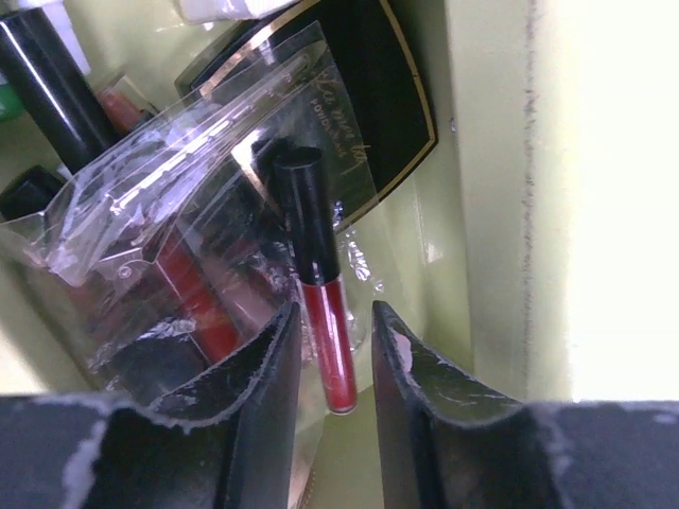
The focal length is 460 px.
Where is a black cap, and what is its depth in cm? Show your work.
Location: (19, 37)
Edges: (22, 103), (76, 66)
Span in pixels = √((76 - 22)² + (103 - 66)²) = 65 px
Real span ≈ 1.3 cm
Depth = focal length · real span / span in pixels = 460 · 1.3 / 65 = 9.2 cm
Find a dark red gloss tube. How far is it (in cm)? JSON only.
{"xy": [300, 177], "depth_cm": 11.9}
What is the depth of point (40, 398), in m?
0.04
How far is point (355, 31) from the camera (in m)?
0.13
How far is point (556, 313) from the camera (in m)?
0.10
